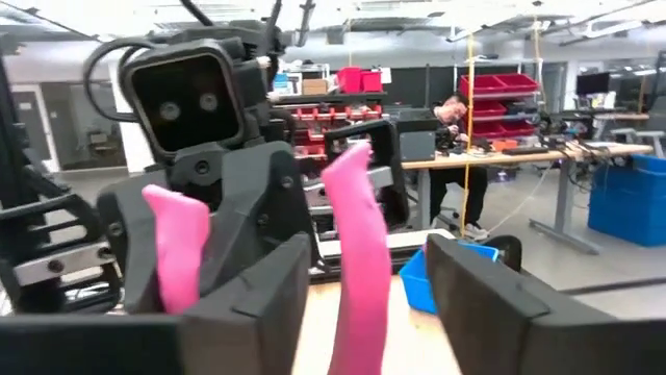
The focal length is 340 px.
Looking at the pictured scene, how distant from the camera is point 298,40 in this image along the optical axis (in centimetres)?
492.7

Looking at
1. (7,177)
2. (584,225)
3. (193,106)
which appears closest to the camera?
(193,106)

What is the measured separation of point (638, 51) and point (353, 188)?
6923mm

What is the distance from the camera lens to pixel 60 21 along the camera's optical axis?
13.674 ft

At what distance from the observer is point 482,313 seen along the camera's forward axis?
0.073 m

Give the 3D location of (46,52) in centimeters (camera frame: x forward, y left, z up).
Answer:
(456.6, 395.5, 186.1)

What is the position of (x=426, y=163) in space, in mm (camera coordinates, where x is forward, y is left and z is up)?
(2262, -614, 171)

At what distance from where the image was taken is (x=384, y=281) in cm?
9.1

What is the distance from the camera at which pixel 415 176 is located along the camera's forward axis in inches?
111.33

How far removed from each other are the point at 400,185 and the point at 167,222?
10.3 centimetres

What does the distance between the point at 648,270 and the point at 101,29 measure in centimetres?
635.4

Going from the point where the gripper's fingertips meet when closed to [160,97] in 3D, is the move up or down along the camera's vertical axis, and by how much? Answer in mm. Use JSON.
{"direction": "up", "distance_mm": 59}

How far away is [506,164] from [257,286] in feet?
8.340

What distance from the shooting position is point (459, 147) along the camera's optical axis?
2.534 meters

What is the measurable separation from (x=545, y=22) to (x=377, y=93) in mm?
4402

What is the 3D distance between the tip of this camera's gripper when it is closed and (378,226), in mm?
17

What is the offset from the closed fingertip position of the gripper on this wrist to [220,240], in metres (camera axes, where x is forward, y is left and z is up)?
(0.010, 0.051, 0.000)

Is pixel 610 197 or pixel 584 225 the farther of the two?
pixel 584 225

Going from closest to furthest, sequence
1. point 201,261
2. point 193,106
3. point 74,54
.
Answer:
point 201,261, point 193,106, point 74,54

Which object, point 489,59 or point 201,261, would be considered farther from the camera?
point 489,59

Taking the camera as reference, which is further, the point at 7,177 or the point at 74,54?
the point at 74,54

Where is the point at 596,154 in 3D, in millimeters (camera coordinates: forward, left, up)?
(2372, -1867, 241)

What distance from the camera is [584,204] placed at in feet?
11.194

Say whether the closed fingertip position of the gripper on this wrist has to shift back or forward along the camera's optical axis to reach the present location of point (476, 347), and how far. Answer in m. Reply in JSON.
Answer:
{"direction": "back", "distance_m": 0.033}

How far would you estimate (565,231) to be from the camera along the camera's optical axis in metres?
2.888

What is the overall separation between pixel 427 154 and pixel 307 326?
198.0 cm

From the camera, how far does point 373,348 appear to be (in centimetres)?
9.0
